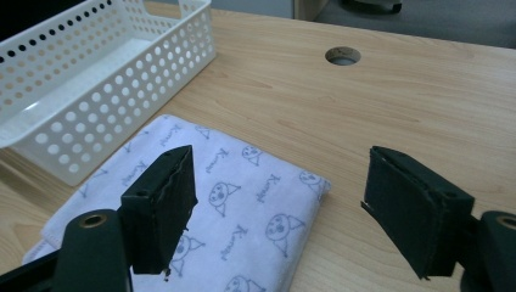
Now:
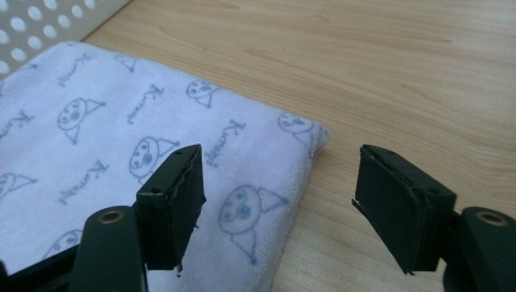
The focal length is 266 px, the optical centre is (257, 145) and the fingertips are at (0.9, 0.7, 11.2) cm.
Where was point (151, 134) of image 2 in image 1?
[222, 180]
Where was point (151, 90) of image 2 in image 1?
[220, 152]
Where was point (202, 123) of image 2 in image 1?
[254, 175]
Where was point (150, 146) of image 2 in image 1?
[222, 188]
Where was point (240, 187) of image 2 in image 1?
[278, 215]
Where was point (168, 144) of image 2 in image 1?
[233, 187]
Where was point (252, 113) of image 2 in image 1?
[284, 170]
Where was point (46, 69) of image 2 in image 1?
[154, 135]
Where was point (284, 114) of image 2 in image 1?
[303, 172]
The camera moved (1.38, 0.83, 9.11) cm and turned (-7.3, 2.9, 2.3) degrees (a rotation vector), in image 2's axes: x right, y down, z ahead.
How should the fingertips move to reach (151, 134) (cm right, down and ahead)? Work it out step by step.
In image 1: (222, 180)
Lens distortion: small
Corrected for the turn = (222, 180) rotated by (7.3, -2.9, -2.3) degrees = (209, 148)
Parallax in x = 209 - 151 = 58 px
Pixels from centre = 209 - 257 = -48 px
Depth = (focal length * move right - pixels from centre * move ahead) / parallax = (266 * 1.38 - (-48) * 9.11) / 58 = (367.08 - (-437.28)) / 58 = 804.36 / 58 = 13.9 cm
Right of the camera = (x - centre x) * depth / focal length = (151 - 257) * 13.9 / 266 = -5.5 cm
Down from the camera = (y - centre y) * depth / focal length = (134 - 145) * 13.9 / 266 = -0.6 cm
Offset = (right, down, depth) - fingertips = (-5.5, -0.6, 13.9) - (0.9, 0.7, 11.2) = (-6.4, -1.3, 2.7) cm
If I closed now, would that point be between the fingertips? no
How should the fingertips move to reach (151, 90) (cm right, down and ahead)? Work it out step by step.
In image 1: (220, 152)
Lens distortion: small
Corrected for the turn = (220, 152) rotated by (7.3, -2.9, -2.3) degrees = (206, 120)
Parallax in x = 206 - 151 = 55 px
Pixels from centre = 206 - 257 = -51 px
Depth = (focal length * move right - pixels from centre * move ahead) / parallax = (266 * 1.38 - (-51) * 9.11) / 55 = (367.08 - (-464.61)) / 55 = 831.69 / 55 = 15.1 cm
Right of the camera = (x - centre x) * depth / focal length = (151 - 257) * 15.1 / 266 = -6.0 cm
Down from the camera = (y - centre y) * depth / focal length = (90 - 145) * 15.1 / 266 = -3.1 cm
Offset = (right, down, depth) - fingertips = (-6.0, -3.1, 15.1) - (0.9, 0.7, 11.2) = (-6.9, -3.8, 3.9) cm
If I closed now, would that point be between the fingertips? no
